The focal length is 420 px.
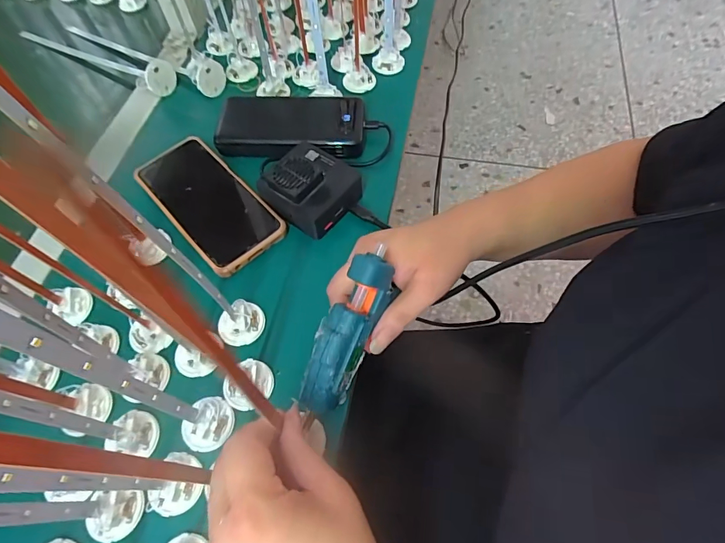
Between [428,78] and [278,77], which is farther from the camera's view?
[428,78]

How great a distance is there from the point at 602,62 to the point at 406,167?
2.966 feet

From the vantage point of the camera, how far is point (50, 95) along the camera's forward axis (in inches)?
28.80

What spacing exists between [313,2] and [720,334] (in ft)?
1.331

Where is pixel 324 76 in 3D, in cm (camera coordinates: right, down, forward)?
(-4.2, -21.6, 46.3)

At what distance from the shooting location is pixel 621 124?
55.73 inches

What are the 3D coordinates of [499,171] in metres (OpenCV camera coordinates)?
(0.443, -0.325, 1.361)

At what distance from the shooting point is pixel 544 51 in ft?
5.363

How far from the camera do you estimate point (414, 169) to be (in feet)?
4.568

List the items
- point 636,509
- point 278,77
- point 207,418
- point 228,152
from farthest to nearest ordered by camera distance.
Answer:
point 278,77 > point 228,152 > point 207,418 > point 636,509

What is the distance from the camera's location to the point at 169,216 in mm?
408

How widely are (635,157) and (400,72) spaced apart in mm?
283

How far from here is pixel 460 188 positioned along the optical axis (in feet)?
4.387

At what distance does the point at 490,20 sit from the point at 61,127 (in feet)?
5.334

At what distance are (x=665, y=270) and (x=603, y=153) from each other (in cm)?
21.0

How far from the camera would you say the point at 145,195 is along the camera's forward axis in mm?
419

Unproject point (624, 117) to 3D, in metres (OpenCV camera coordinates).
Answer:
(0.890, -0.527, 1.434)

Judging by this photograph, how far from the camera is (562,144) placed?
1.400 meters

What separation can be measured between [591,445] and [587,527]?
0.032 metres

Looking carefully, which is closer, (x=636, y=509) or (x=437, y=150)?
(x=636, y=509)

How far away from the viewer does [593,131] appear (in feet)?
4.637

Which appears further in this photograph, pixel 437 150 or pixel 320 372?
pixel 437 150

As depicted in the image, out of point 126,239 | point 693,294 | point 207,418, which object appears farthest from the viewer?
point 126,239
